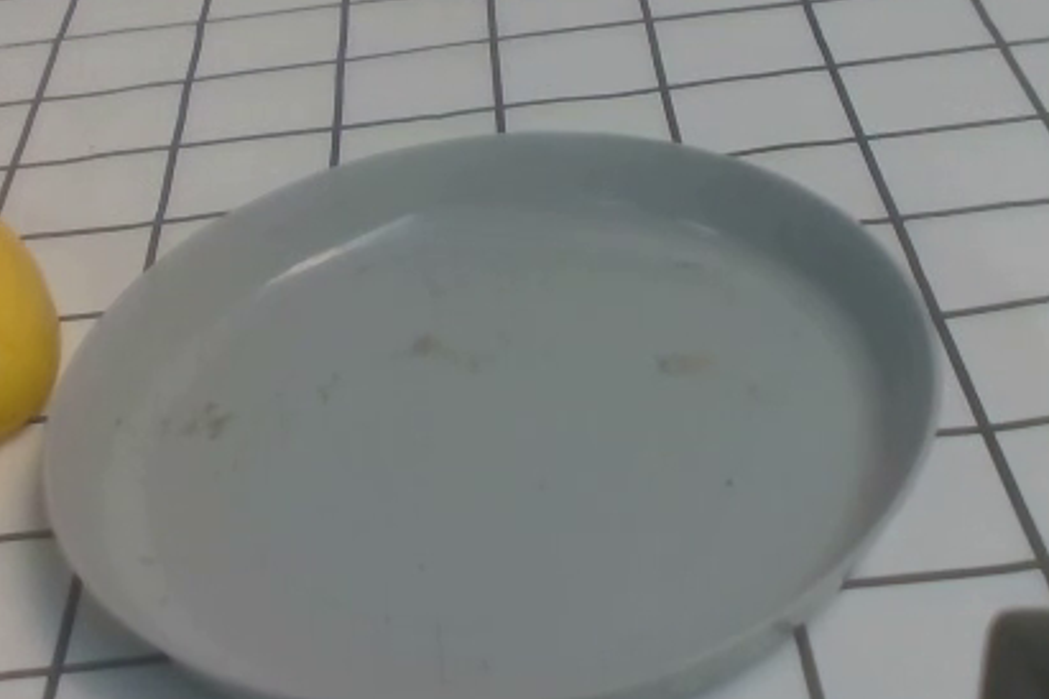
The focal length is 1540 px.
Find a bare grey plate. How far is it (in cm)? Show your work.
Pixel: (493, 440)
Endpoints: (44, 437), (932, 437)
Size in the image = 932 - 44 = 888 px
Real size: about 18.4 cm
Depth = focal length * real size / size in the image = 1540 * 18.4 / 888 = 31.9 cm
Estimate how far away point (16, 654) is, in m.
0.312
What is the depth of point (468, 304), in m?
0.376
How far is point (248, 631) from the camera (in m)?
0.307
